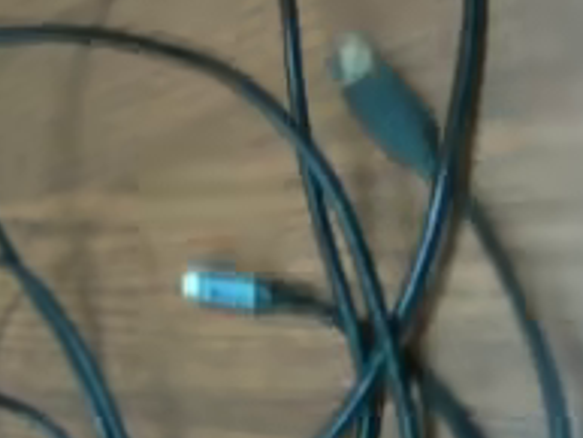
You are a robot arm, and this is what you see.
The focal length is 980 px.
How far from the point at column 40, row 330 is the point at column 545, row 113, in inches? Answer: About 7.8 in.
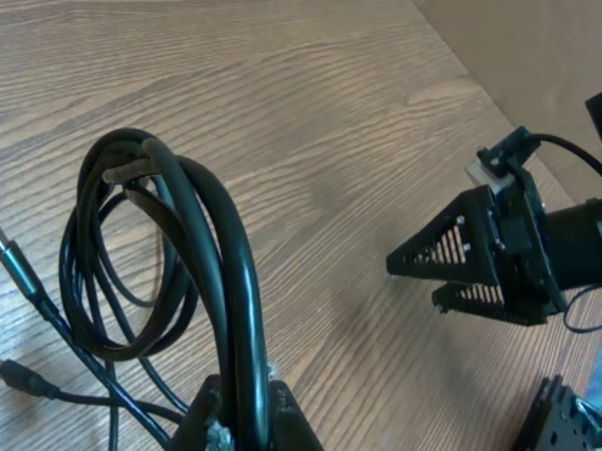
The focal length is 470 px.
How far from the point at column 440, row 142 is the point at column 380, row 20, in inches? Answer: About 9.1 in.
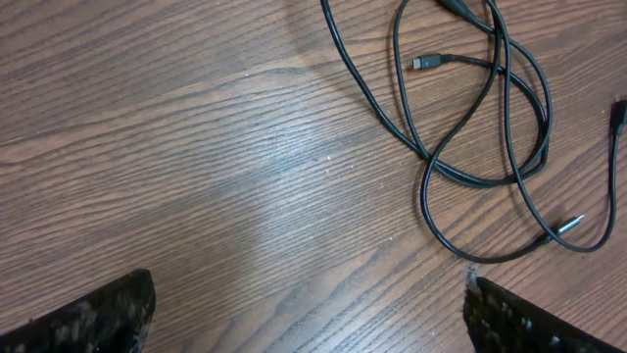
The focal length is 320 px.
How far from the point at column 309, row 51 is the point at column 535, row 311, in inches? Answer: About 9.0 in.
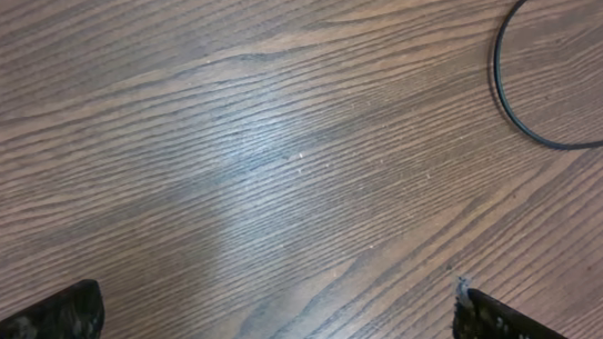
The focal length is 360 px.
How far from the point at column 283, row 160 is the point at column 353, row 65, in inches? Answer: About 3.5 in.
